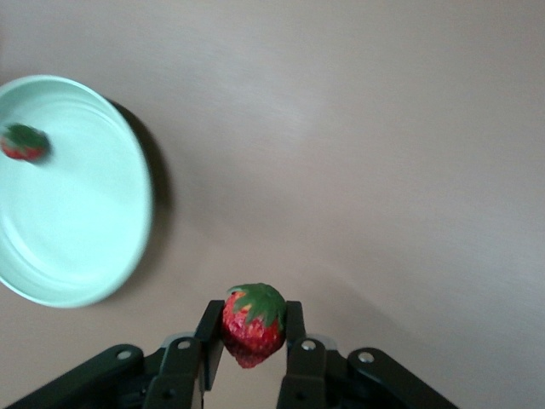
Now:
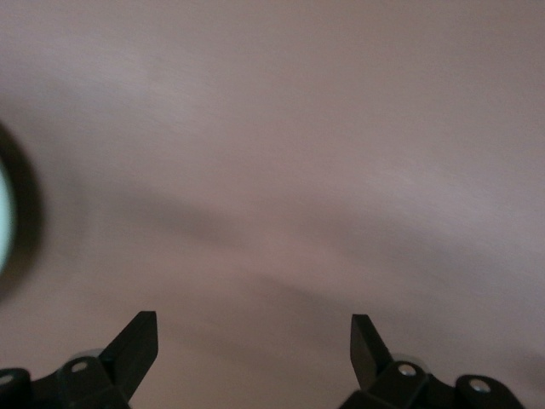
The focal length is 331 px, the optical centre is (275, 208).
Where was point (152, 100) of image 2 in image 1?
[301, 163]
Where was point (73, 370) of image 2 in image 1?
on the gripper
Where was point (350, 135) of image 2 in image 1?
[501, 255]
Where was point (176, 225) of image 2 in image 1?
[286, 287]
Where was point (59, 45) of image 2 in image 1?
[231, 92]
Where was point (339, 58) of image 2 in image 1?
[515, 171]
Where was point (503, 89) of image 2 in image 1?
out of view
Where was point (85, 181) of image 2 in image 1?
[215, 220]
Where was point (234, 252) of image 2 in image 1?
[335, 333]
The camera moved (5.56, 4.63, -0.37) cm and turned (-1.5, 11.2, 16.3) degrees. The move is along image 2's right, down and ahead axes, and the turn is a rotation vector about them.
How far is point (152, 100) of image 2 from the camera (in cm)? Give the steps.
Match in image 1: (301, 163)
Lens distortion: small
With the camera's turn undone = (301, 163) rotated by (1.5, -11.2, -16.3) degrees = (222, 158)
Shift in x = 222 - 152 = 70 px
Pixels from centre = 222 - 275 = -53 px
Depth = (focal length * move right - pixels from centre * move ahead) / shift = (331 * 5.56 - (-53) * (-0.37)) / 70 = (1840.36 - 19.61) / 70 = 1820.75 / 70 = 26.0 cm
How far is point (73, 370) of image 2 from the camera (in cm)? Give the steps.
Match in image 1: it moves with the camera, so can't triangulate
Estimated depth ~ 10.2 cm
